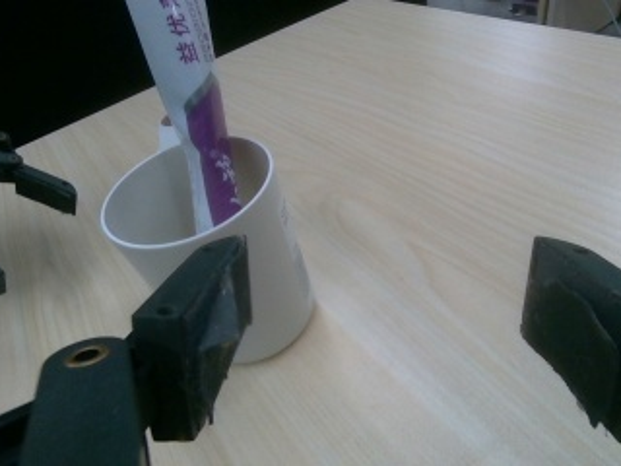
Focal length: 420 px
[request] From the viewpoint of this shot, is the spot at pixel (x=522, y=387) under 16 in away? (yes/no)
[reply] yes
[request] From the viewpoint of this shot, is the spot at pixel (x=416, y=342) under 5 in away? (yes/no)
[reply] no
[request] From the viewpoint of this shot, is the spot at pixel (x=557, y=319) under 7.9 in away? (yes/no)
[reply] yes
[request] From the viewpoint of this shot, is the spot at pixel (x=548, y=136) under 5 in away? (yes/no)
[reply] no
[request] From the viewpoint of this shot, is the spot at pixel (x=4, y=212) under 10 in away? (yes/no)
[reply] no
